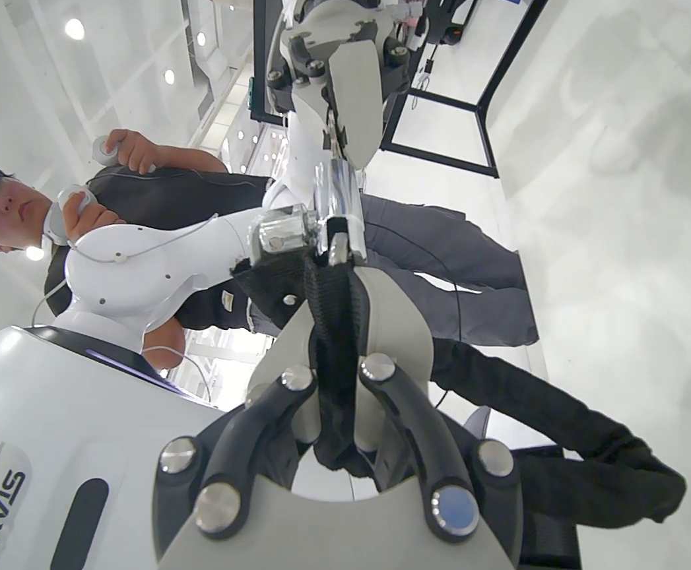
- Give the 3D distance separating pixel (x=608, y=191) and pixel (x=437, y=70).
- 276.1 centimeters
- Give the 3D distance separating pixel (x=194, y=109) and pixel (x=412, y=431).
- 587.0 centimeters
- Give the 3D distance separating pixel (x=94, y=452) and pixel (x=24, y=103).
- 440.1 centimeters
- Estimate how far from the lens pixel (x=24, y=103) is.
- 290.0 centimeters
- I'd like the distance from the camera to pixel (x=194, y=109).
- 475.1 centimeters
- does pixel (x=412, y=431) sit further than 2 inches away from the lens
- yes
